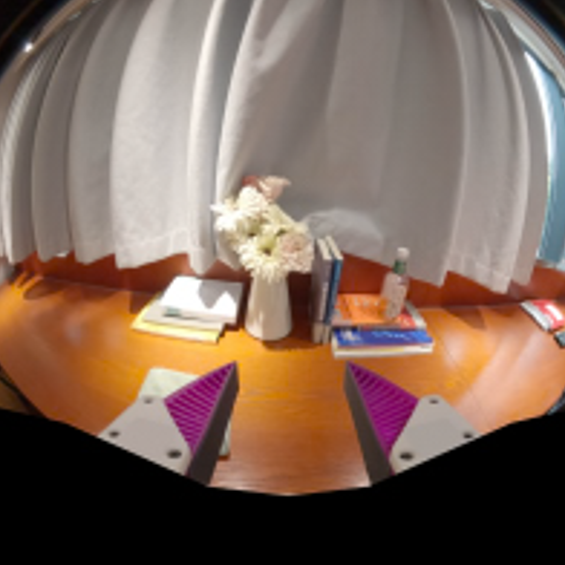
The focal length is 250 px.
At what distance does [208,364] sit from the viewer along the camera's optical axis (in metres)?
0.566

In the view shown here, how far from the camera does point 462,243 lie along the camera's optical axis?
2.139ft

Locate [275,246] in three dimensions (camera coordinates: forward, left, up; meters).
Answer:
(0.515, 0.015, 0.074)

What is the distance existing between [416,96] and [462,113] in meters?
0.139

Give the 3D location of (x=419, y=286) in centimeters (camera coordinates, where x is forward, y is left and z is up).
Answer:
(78.1, -47.1, -2.0)

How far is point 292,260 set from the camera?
0.501 metres

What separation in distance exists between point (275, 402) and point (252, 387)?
0.206ft

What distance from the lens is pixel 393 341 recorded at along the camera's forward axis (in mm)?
621

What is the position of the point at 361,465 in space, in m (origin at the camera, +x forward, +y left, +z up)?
(0.345, -0.139, -0.334)

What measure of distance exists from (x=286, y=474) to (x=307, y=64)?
0.892 m

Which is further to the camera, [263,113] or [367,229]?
[367,229]

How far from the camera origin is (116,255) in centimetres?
58.4

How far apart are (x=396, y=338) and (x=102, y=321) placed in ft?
2.924

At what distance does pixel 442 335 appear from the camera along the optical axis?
2.172ft

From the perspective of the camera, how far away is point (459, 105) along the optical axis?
0.372 meters

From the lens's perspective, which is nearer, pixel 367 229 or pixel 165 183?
pixel 165 183

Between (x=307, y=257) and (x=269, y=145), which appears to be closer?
(x=307, y=257)

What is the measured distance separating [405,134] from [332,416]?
71.0 centimetres

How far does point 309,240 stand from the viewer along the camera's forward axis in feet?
1.732

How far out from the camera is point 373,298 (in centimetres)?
75.9

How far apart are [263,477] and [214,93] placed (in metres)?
0.759
